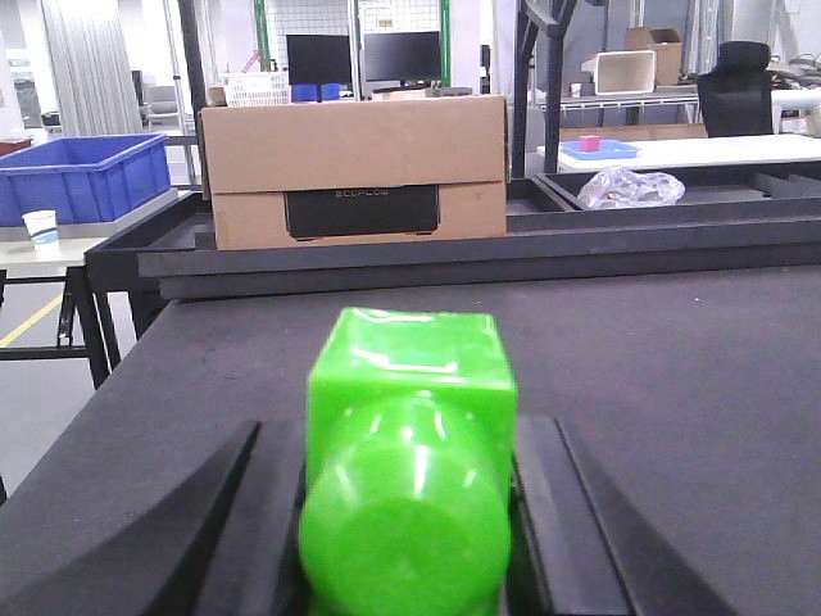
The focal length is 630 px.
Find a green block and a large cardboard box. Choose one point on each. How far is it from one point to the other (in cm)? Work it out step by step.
Green block: at (406, 525), depth ~ 7.9 cm
Large cardboard box: at (323, 173), depth ~ 95.2 cm
Difference in the image plane ~ 21.9 cm
Depth difference = 95.2 - 7.9 = 87.3 cm
Straight-line distance = sqrt(difference in the image plane**2 + depth difference**2) = sqrt(21.9**2 + 87.3**2) = 90.0 cm
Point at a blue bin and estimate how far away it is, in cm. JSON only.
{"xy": [90, 179], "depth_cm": 144.7}
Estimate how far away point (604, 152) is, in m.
2.237
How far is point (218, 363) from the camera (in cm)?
78.4
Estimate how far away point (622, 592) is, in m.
0.070
